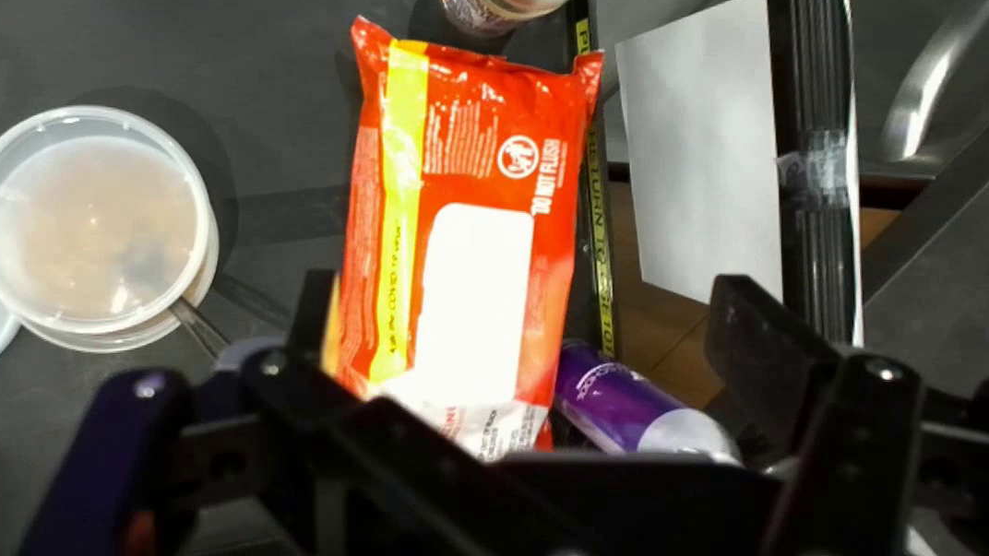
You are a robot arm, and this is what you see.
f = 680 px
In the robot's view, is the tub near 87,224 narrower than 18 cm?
yes
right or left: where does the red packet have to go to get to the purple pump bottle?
right
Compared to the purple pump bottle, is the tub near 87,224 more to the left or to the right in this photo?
left
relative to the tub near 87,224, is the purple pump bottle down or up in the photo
down
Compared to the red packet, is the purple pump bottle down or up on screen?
down
